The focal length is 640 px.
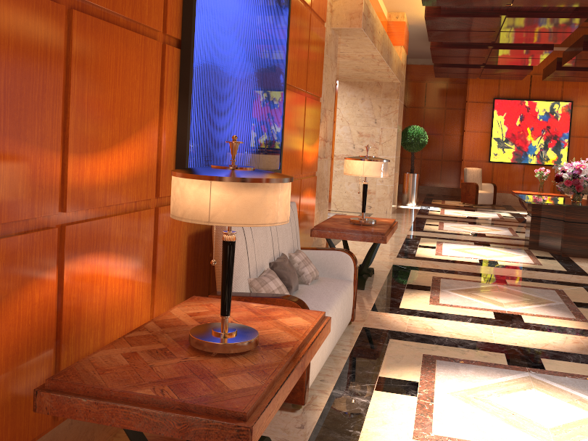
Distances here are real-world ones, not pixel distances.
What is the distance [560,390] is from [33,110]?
133 inches

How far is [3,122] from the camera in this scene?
2000mm

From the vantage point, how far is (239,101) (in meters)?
4.06

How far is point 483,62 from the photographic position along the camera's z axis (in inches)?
524

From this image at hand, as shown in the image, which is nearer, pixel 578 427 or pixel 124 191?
pixel 124 191

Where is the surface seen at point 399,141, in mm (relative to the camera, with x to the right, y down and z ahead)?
(2356, -1769, 14246)

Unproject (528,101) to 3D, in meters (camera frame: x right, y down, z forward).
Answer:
(6.23, -3.15, 17.00)

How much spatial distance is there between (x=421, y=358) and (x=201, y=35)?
8.37 feet

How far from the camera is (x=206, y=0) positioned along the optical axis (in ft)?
11.1

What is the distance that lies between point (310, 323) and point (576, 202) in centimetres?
768

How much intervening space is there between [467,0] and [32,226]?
23.0ft

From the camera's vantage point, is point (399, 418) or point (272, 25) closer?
point (399, 418)

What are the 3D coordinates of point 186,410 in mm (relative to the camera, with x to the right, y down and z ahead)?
(-322, 569, 1960)

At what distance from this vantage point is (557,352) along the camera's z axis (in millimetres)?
4687

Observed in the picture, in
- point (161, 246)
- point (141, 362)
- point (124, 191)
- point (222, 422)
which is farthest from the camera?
point (161, 246)

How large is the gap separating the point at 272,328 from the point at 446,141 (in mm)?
17911

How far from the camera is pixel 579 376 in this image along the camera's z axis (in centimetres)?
421

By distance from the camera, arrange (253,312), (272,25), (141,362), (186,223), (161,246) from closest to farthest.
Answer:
(141,362) < (253,312) < (161,246) < (186,223) < (272,25)

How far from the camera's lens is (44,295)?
7.59 ft

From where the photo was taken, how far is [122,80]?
2695 millimetres

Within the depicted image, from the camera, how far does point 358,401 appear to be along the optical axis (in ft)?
11.8

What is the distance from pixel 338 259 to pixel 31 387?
2970 mm

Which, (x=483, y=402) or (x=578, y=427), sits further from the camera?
(x=483, y=402)
